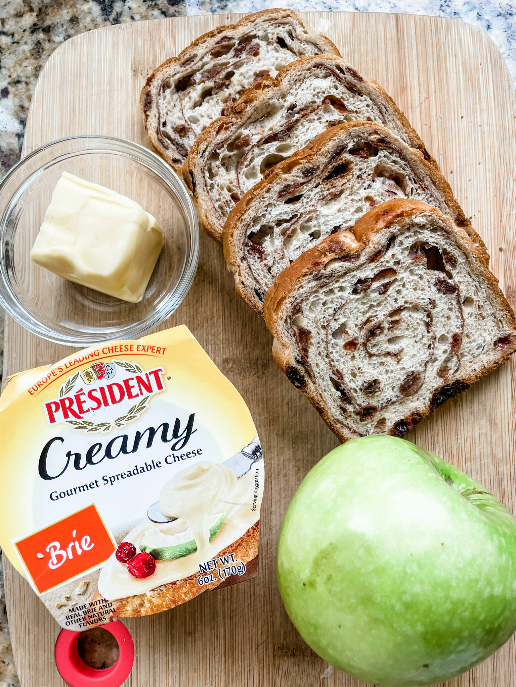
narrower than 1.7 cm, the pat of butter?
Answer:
no
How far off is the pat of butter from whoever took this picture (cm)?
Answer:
37.0
